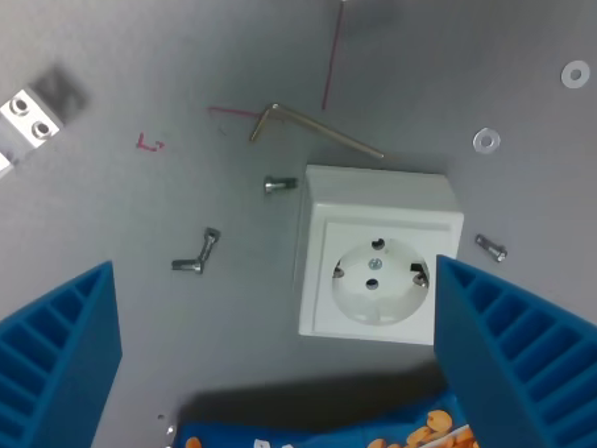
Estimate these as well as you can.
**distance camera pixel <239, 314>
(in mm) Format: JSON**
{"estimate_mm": 327}

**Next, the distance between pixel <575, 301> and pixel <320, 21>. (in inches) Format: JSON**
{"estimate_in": 6.1}

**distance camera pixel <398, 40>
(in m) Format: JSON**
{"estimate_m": 0.282}

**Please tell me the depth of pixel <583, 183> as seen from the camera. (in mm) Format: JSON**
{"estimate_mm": 309}

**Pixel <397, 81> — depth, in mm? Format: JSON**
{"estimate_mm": 289}

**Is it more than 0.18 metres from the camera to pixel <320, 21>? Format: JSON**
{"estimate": true}

